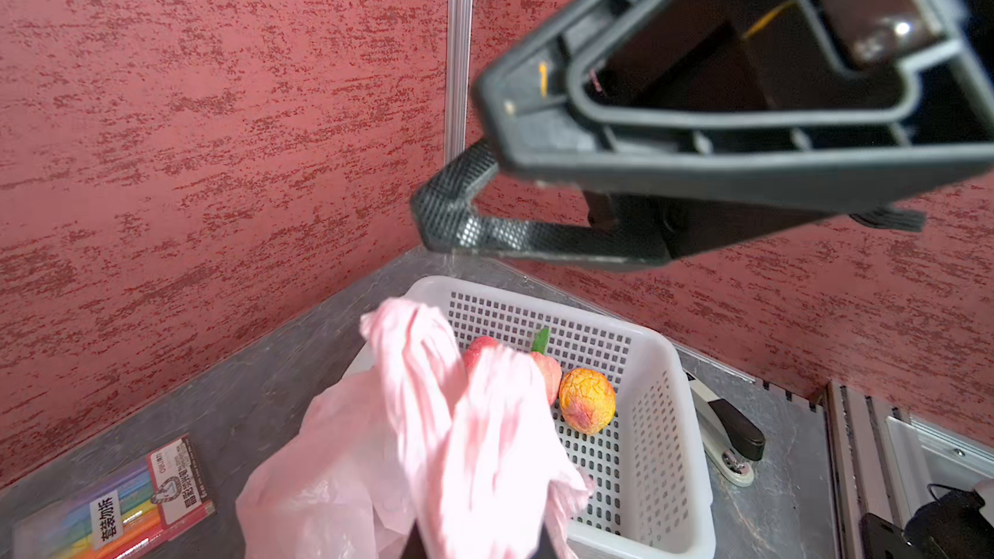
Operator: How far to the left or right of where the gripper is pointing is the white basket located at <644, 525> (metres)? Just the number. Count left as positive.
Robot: -0.163
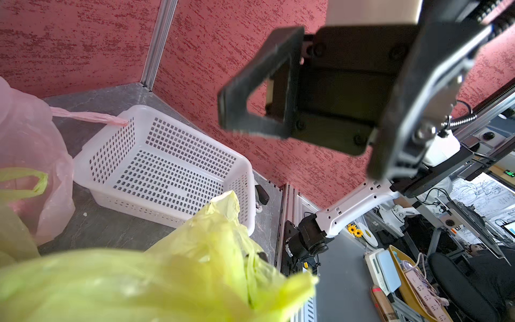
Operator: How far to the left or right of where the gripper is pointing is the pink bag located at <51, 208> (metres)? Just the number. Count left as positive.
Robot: +0.275
